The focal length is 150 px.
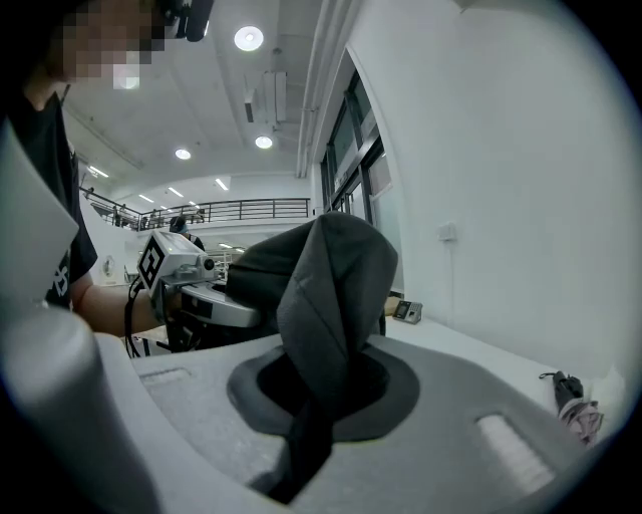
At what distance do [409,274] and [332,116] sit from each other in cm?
407.1

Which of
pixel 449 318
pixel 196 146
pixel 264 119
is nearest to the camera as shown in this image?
pixel 449 318

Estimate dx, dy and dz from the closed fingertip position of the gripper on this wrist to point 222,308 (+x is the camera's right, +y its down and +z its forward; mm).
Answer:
(-102, 7, 37)

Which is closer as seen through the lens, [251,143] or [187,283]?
[187,283]

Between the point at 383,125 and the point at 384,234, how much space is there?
1.21m

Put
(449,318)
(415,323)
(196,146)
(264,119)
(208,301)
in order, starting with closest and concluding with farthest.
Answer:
(208,301) → (449,318) → (415,323) → (264,119) → (196,146)

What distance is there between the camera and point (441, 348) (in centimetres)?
47.4

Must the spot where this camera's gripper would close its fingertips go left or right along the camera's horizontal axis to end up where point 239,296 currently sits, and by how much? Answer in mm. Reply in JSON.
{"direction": "left", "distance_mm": 76}

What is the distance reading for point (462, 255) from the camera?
0.59 meters

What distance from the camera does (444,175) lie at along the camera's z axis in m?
0.64

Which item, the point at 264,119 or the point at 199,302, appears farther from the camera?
the point at 264,119

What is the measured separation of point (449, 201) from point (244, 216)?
614.3cm

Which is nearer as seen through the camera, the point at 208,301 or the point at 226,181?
the point at 208,301

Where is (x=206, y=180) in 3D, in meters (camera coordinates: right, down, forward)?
(-4.921, -3.110, 5.141)

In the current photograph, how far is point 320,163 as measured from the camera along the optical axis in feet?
16.03

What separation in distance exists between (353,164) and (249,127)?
447.4cm

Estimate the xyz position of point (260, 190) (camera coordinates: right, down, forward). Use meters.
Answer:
(-2.468, -2.524, 5.549)

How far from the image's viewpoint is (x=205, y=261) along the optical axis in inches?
7.59

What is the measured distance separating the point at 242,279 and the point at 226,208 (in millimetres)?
6697

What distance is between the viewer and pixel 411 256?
0.95m

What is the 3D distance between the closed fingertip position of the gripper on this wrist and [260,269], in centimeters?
6.7

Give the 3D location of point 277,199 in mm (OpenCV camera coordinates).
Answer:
(-1731, -2094, 5543)

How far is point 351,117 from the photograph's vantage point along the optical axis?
224.1cm

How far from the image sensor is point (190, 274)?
0.17m

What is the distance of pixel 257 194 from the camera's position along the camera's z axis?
217.23 inches

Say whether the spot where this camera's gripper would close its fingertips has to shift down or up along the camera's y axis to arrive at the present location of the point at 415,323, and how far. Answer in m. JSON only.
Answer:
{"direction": "down", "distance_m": 0.352}

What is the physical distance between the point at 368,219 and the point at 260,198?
4936 millimetres
